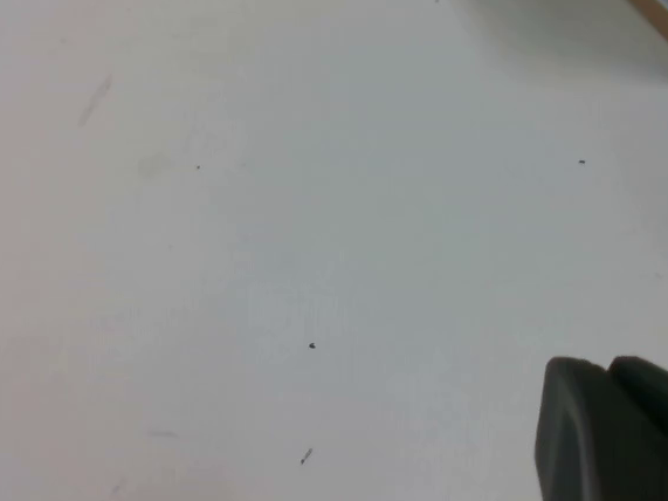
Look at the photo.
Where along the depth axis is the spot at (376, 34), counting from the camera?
about 50.2 cm
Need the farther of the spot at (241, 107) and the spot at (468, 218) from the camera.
the spot at (241, 107)
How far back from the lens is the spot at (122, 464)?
about 26.2 cm
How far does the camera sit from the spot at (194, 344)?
about 30.3 cm
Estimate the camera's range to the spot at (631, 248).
about 30.6 cm
